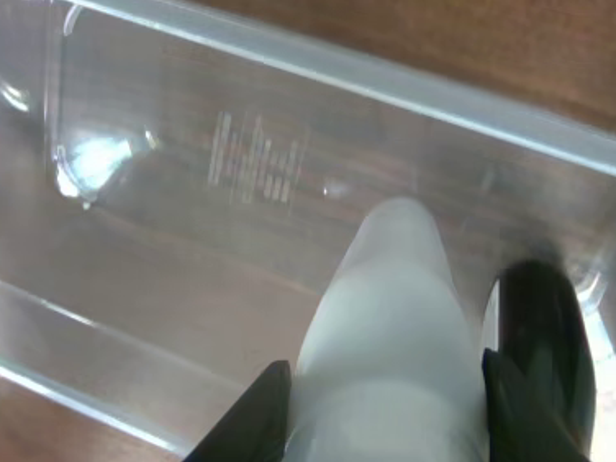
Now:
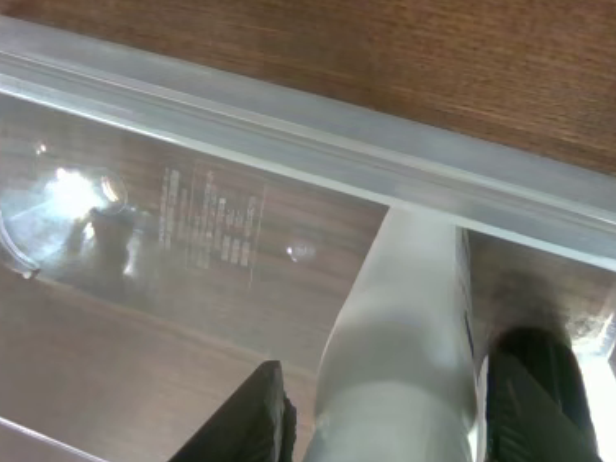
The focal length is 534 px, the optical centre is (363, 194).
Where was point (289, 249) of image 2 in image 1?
[324, 188]
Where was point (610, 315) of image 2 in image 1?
[605, 256]
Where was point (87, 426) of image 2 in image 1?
[131, 345]
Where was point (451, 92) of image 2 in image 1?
[475, 54]
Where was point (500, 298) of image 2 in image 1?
[507, 238]
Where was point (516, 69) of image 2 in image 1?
[533, 36]
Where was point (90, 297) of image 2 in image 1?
[142, 227]
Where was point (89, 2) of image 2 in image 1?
out of view
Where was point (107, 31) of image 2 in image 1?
out of view
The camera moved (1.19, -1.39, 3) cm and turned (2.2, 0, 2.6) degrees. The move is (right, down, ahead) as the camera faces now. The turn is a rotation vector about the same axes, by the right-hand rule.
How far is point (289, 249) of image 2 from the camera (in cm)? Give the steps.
Same point in image 1: (324, 188)
Lens distortion: small
Without the rotation = (324, 188) rotated by (-2.2, 0, -2.6) degrees = (324, 210)
Disparity in y = 210 - 249 = -39 px
Pixels from centre = 210 - 194 = 16 px
Depth = (focal length * move down - pixels from centre * move ahead) / disparity = (534 * (-1.39) - 16 * 3) / (-39) = (-742.26 - 48) / (-39) = -790.26 / (-39) = 20.3 cm
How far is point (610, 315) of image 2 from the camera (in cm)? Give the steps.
Same point in image 1: (605, 256)
Lens distortion: small
Without the rotation = (605, 256) rotated by (-2.2, 0, -2.6) degrees = (609, 266)
Disparity in y = 266 - 315 = -49 px
Pixels from centre = 266 - 194 = 72 px
Depth = (focal length * move down - pixels from centre * move ahead) / disparity = (534 * (-1.39) - 72 * 3) / (-49) = (-742.26 - 216) / (-49) = -958.26 / (-49) = 19.6 cm
